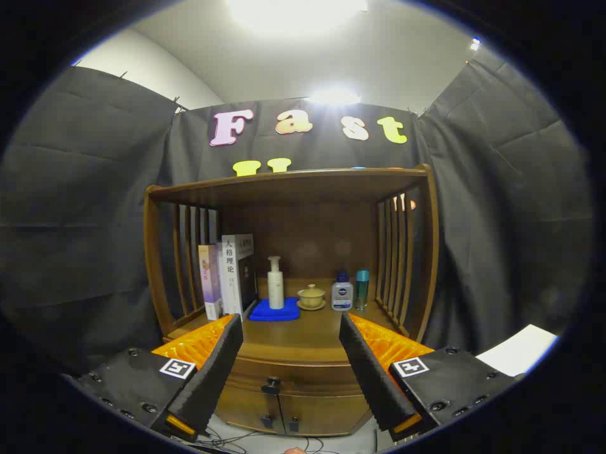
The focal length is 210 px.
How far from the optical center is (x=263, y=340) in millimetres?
388

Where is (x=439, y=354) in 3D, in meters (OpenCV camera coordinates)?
(0.063, 0.065, 0.060)

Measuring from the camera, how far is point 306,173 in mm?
326

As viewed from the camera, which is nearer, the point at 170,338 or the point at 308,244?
the point at 170,338

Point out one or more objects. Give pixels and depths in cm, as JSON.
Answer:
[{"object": "blue cloth", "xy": [273, 314], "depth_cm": 50.0}, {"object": "white pump bottle", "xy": [276, 284], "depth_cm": 56.1}, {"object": "drawer", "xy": [295, 377], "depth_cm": 29.3}, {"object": "small lidded cup", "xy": [312, 296], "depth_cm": 55.7}, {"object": "slim teal bottle", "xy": [362, 289], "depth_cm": 55.1}, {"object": "bench", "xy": [295, 337], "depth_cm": 40.7}]

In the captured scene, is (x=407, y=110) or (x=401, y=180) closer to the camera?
(x=401, y=180)

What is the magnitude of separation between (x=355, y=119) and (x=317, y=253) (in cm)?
129.1

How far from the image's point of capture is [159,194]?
0.365 meters

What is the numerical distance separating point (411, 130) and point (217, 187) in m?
1.659

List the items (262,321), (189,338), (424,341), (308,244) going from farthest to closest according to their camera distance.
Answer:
(424,341) > (308,244) > (262,321) > (189,338)

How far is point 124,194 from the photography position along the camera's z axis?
0.749 metres

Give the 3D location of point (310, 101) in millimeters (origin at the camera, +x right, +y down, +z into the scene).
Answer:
(69, -1133, 1337)

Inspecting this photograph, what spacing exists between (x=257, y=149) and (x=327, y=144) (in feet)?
1.520

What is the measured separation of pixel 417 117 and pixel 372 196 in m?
1.535

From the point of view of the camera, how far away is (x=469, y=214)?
841 millimetres

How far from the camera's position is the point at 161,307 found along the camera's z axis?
347mm

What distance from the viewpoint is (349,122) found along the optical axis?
1330 millimetres

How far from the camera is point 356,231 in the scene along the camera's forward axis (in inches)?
25.73
